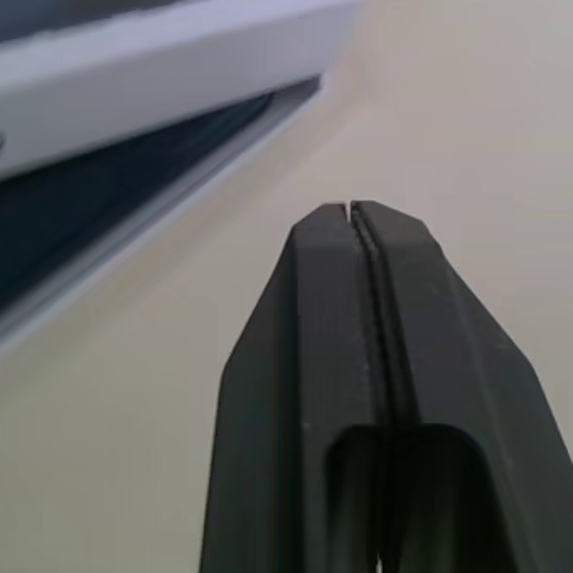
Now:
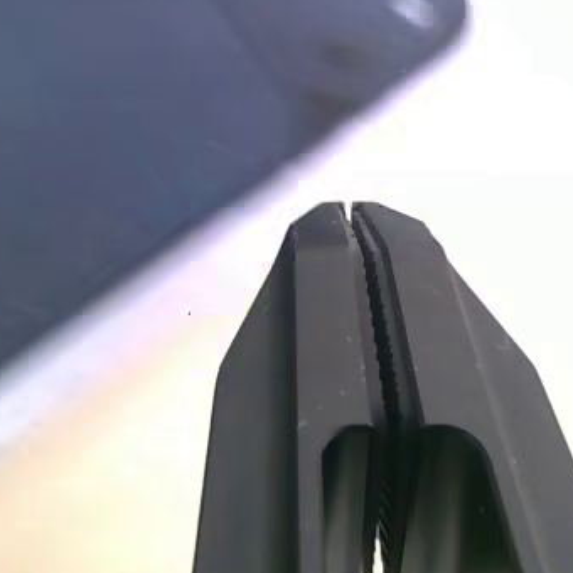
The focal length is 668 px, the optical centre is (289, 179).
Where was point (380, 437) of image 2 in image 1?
on the gripper
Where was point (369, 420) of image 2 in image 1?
on the gripper
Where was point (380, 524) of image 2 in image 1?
on the gripper
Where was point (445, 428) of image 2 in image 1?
on the gripper
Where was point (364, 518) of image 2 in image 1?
on the gripper
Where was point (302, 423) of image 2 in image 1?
on the gripper
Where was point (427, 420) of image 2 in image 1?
on the gripper
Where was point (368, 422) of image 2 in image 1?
on the gripper
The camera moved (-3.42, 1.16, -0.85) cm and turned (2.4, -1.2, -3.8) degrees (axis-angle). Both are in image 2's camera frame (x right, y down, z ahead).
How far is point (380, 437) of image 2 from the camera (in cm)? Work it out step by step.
Same point in image 1: it moves with the camera, so can't triangulate
Estimated depth ≈ 6.0 cm
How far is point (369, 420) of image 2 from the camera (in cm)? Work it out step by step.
Same point in image 1: it moves with the camera, so can't triangulate
Estimated depth ≈ 5.8 cm
